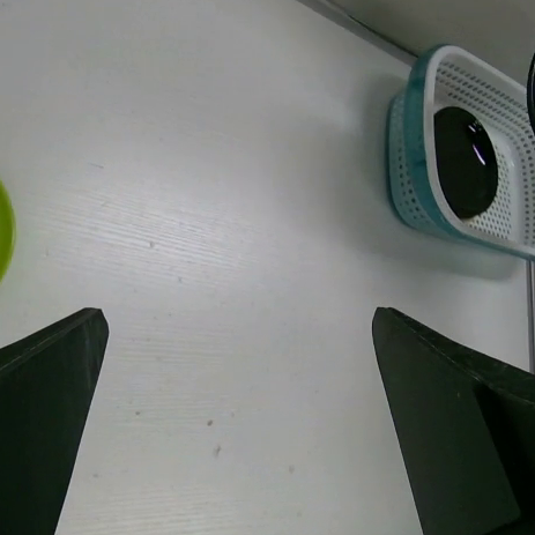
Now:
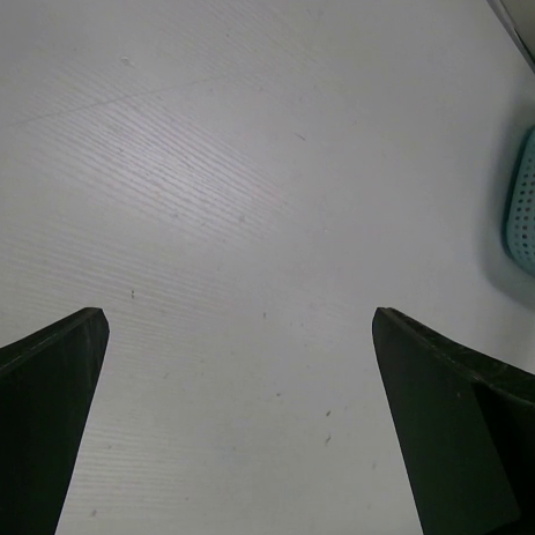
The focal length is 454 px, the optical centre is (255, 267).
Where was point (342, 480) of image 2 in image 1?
[250, 488]
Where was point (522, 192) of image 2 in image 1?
[394, 161]
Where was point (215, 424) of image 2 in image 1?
hidden
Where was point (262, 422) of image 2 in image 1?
[124, 441]
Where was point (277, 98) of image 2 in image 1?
[59, 136]
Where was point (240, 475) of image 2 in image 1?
[110, 499]
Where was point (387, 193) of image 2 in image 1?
[222, 194]
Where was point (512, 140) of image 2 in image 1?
[374, 115]
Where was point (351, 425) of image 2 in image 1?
[245, 429]
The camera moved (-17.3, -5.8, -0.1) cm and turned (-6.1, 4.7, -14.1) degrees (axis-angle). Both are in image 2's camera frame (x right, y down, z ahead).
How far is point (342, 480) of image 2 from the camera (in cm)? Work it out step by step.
Match in image 1: (250, 488)
Lens distortion: small
Corrected for the turn = (250, 488) rotated by (6.1, -4.7, 14.1) degrees = (168, 421)
Disparity in x = 168 − 342 = -174 px
Pixels from centre = 168 − 255 = -87 px
Depth = (focal length × move right − pixels from centre × move ahead) ÷ disparity = (454 × (-17.3) − (-87) × (-0.1)) ÷ (-174) = (-7854.2 − 8.7) ÷ (-174) = -7862.9 ÷ (-174) = 45.2 cm
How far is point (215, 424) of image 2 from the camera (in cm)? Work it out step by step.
Match in image 1: hidden, so can't triangulate
Depth ≈ 34.6 cm
